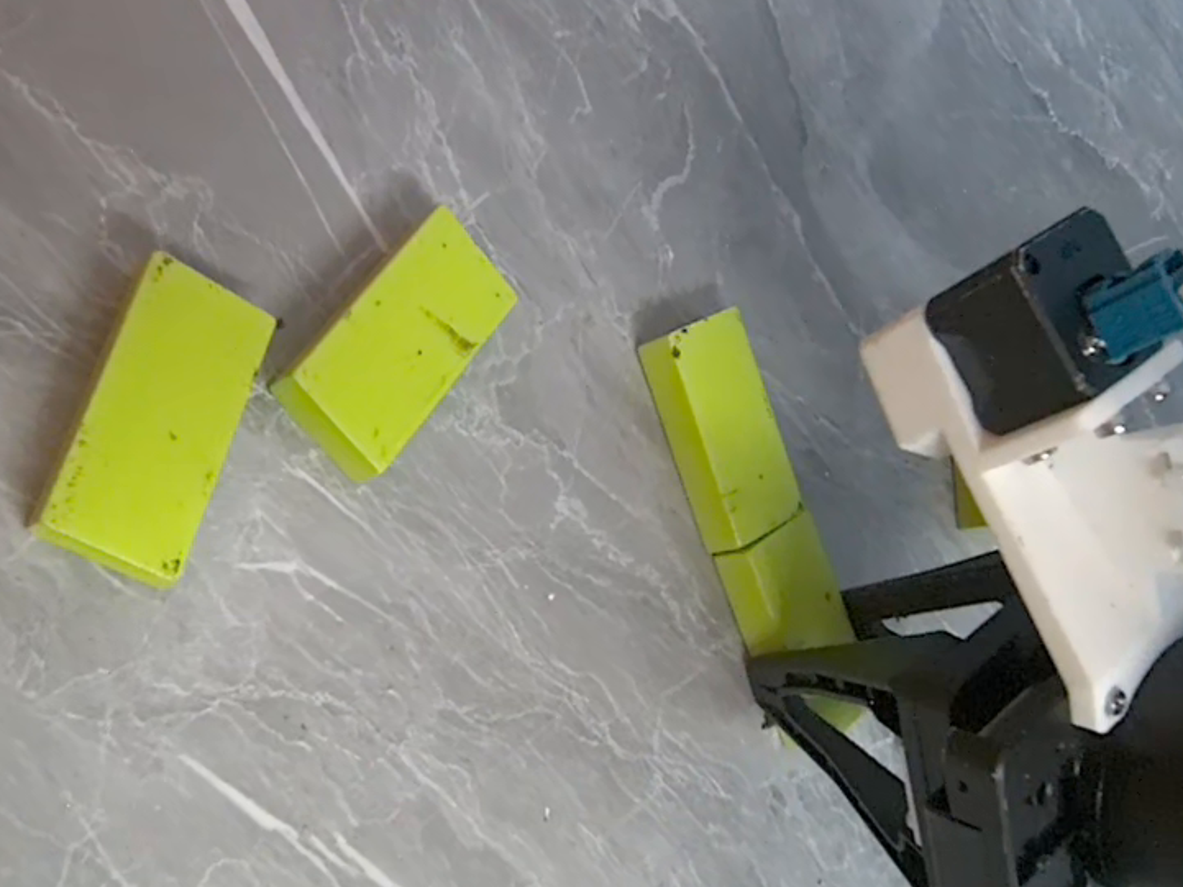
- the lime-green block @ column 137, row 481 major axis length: 6 cm
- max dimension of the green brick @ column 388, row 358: 6 cm
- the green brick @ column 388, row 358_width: 3 cm
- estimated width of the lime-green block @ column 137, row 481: 3 cm
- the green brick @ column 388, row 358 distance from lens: 26 cm
